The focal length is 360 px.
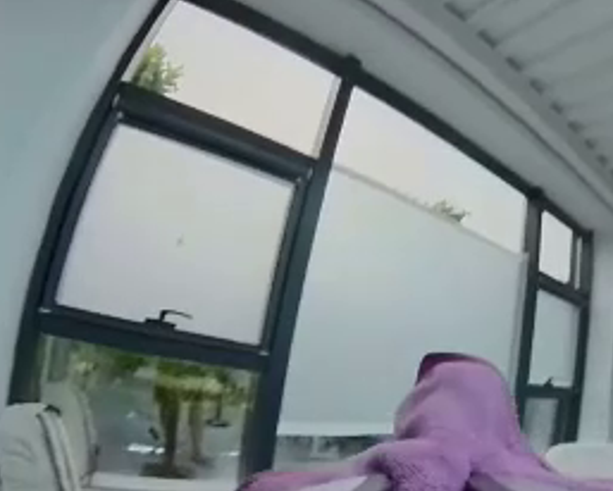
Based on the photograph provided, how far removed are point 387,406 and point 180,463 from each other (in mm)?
982

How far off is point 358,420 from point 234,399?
588 millimetres

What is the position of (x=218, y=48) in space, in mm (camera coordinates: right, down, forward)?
(-434, -893, 1642)

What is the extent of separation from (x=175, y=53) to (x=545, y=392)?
305.7cm

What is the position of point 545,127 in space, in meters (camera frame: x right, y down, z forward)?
(1.432, -0.807, 1.903)

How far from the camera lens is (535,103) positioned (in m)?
1.855

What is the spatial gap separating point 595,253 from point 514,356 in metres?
1.504

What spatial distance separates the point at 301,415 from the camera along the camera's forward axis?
1485 mm

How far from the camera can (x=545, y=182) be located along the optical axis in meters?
2.287

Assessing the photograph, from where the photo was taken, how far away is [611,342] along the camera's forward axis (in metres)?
2.141

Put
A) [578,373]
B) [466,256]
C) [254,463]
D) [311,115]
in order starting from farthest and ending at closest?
[578,373] → [466,256] → [311,115] → [254,463]

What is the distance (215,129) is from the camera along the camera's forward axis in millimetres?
1493

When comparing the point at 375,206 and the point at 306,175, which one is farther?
the point at 375,206

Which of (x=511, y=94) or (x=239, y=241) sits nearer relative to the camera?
(x=239, y=241)

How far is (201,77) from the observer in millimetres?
1594

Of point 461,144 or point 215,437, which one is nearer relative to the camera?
point 215,437

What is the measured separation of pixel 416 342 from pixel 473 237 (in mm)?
793

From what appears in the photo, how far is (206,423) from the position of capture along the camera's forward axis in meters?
1.390

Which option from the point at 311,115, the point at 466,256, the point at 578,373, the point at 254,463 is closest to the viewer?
the point at 254,463

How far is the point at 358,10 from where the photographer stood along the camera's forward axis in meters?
1.568

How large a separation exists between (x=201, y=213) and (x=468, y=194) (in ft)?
5.157

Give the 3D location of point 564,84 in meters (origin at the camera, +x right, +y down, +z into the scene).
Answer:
(1.492, -1.073, 1.777)

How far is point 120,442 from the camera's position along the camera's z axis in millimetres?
1271
